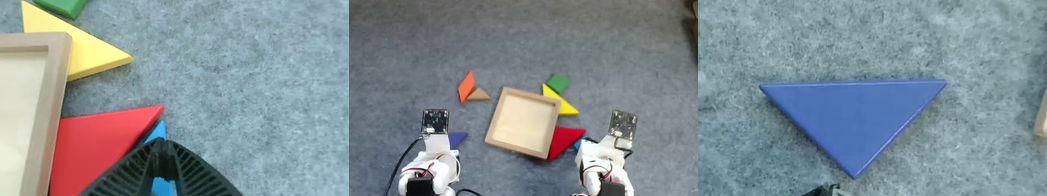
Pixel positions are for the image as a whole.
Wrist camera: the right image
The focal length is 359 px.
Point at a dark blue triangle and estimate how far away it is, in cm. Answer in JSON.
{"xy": [854, 115], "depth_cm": 11.4}
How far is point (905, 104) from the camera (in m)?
0.116
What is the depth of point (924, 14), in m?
0.127
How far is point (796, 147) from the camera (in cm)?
12.8
